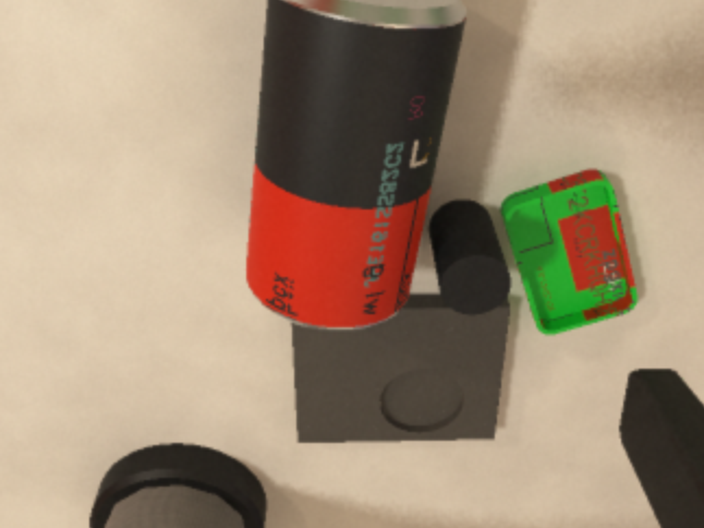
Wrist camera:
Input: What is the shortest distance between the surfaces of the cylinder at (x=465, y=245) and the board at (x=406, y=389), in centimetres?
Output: Approx. 2.1 cm
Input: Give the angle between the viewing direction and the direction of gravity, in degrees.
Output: Approx. 33 degrees
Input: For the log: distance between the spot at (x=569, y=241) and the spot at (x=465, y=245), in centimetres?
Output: Approx. 6.6 cm
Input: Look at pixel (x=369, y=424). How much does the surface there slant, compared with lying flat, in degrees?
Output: Approx. 0 degrees
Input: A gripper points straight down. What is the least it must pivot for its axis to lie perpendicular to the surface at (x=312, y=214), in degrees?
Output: Approx. 18 degrees
